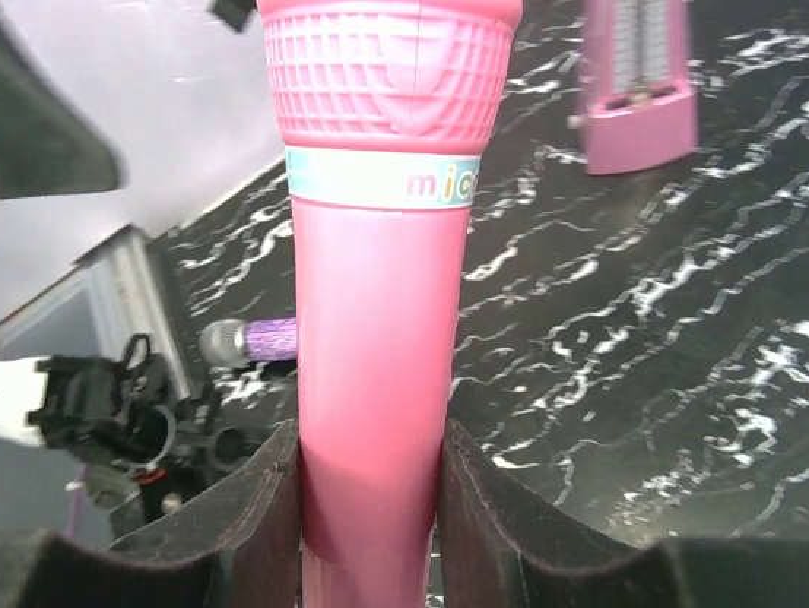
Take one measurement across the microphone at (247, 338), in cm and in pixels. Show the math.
Real size: about 4.2 cm
Edges: (247, 321), (248, 364)
Size in the image = sqrt((248 - 247)^2 + (364 - 321)^2) = 43 px
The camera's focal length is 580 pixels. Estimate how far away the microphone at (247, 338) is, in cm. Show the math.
Distance = focal length * real size / size in the image = 580 * 4.2 / 43 = 56.7 cm
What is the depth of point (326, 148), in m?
0.094
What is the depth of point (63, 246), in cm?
72.8
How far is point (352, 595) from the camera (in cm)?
13.1
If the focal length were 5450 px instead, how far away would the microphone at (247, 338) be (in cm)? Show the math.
Distance = focal length * real size / size in the image = 5450 * 4.2 / 43 = 532.3 cm
